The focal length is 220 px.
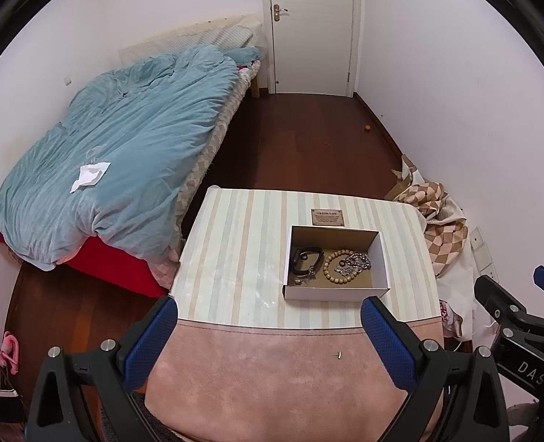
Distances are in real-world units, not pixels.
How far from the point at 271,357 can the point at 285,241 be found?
0.779 feet

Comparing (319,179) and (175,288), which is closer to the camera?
(175,288)

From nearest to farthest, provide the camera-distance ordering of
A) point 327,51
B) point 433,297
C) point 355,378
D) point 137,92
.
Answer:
point 355,378 < point 433,297 < point 137,92 < point 327,51

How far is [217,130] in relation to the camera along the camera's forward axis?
2.666 feet

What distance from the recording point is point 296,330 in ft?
1.163

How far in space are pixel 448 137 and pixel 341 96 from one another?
1.671m

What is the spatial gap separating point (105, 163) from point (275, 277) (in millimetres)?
480

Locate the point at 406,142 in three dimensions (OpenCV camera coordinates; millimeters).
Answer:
(901, -534, 1238)

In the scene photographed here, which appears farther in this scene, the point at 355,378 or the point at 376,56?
the point at 376,56

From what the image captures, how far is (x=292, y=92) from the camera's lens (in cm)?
215.1

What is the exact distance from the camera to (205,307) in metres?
0.384

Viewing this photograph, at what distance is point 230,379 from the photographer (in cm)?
30.1

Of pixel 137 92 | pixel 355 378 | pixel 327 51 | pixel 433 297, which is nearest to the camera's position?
pixel 355 378

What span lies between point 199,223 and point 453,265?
941 mm

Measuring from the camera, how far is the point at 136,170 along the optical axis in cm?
43.3

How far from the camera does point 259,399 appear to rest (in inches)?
10.96

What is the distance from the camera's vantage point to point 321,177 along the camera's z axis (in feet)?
4.157

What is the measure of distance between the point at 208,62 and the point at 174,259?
1.282 metres

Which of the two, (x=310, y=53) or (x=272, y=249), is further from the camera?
(x=310, y=53)

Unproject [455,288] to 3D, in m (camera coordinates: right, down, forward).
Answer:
(0.699, 0.242, 0.606)

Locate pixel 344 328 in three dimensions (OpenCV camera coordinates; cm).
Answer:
(13.0, 18.9, 35.0)

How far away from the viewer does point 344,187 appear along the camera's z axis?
1.211m

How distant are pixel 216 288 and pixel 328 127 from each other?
1.618 metres
